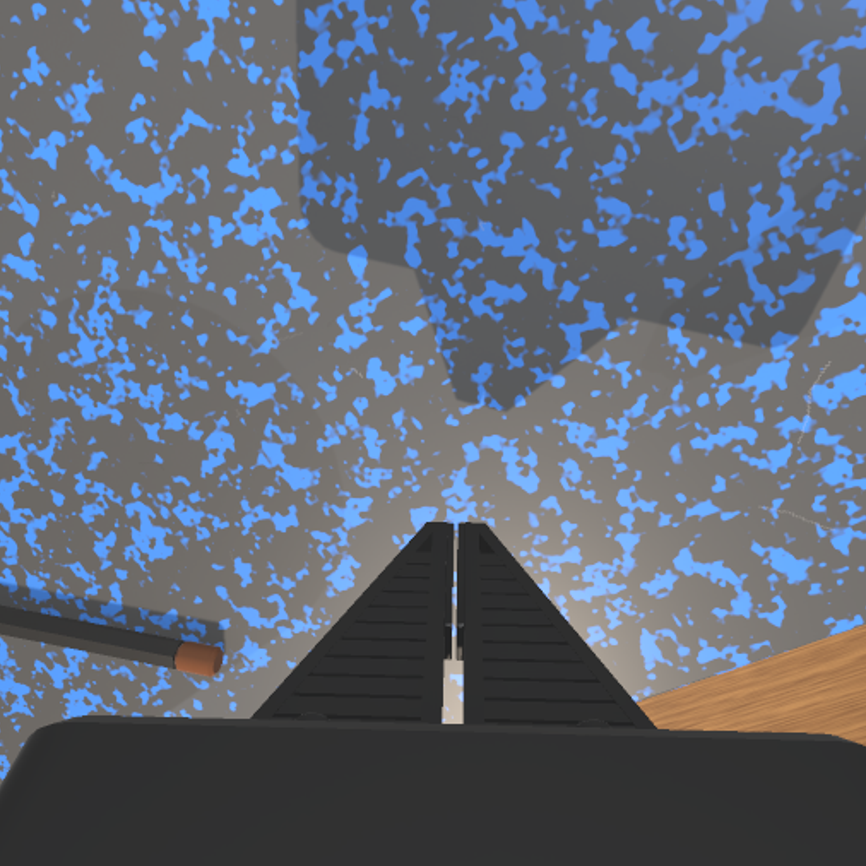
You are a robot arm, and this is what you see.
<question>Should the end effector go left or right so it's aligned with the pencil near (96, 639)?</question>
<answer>Left.</answer>
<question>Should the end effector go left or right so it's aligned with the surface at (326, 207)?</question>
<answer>Left.</answer>
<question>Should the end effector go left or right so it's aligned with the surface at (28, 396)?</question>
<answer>Left.</answer>
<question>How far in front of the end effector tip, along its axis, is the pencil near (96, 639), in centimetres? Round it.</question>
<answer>2 centimetres.</answer>
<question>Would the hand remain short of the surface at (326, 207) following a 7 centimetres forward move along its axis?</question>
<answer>No.</answer>
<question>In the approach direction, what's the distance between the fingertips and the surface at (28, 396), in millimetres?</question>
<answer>44 millimetres.</answer>
